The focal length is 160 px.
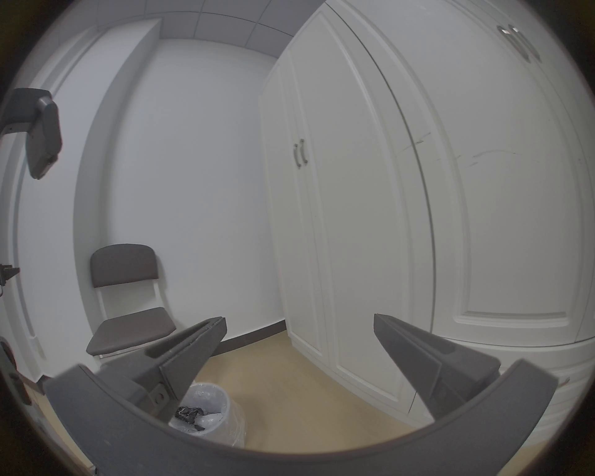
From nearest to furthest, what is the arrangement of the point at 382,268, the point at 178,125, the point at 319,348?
the point at 382,268, the point at 319,348, the point at 178,125

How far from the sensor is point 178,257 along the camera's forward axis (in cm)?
81.9

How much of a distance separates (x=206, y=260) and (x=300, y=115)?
37.01 inches

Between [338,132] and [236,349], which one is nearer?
[338,132]

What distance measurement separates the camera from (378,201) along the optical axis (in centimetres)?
37.6

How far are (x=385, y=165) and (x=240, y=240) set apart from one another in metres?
0.94

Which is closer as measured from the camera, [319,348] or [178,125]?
[319,348]

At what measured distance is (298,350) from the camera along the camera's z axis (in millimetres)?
899

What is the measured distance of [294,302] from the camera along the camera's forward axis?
32.03 inches

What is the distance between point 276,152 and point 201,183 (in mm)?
542

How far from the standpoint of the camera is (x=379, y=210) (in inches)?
14.86

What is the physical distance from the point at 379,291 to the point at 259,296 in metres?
0.89

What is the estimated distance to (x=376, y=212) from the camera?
1.262 ft

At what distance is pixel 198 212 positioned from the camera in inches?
35.54

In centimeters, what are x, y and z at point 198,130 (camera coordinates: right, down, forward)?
(-70.7, -76.6, 89.1)

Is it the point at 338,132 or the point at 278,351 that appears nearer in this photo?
the point at 338,132

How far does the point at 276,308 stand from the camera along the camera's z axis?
1154mm

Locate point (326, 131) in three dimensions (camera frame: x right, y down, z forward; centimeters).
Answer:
(9.6, -36.2, 47.8)

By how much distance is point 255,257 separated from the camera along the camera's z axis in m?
1.09

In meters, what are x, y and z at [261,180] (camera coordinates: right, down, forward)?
(-0.275, -0.432, 1.144)

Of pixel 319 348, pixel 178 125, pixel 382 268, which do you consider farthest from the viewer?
pixel 178 125

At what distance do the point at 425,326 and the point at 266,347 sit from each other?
3.305 feet

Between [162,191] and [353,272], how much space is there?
3.661 feet
